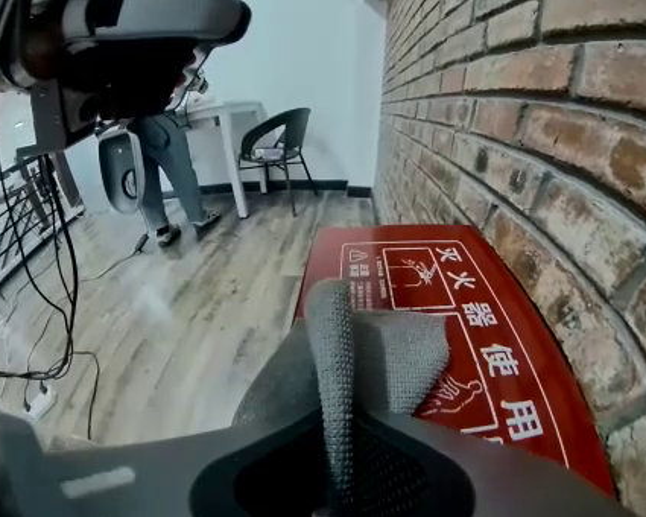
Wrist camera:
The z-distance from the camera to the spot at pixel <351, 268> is 20.2 centimetres.
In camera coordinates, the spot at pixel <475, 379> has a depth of 10.2 centimetres.
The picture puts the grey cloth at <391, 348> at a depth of 11.6 centimetres.
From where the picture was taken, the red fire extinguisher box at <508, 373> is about 10.0 centimetres away.
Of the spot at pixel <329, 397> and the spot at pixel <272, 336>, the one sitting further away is the spot at pixel <272, 336>.
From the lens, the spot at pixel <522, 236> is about 18.5 centimetres away.
